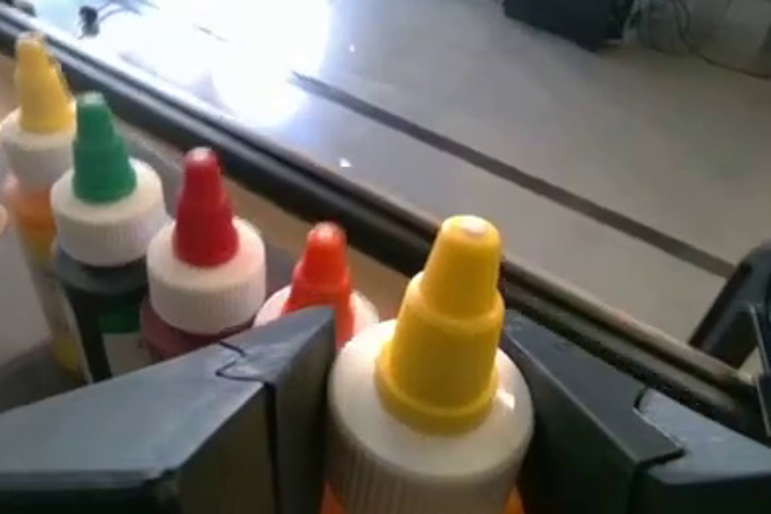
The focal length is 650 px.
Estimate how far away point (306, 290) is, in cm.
11.9
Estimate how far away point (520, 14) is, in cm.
267.3
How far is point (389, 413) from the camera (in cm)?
8.0
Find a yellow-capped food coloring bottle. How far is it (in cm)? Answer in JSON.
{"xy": [440, 385], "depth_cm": 7.5}
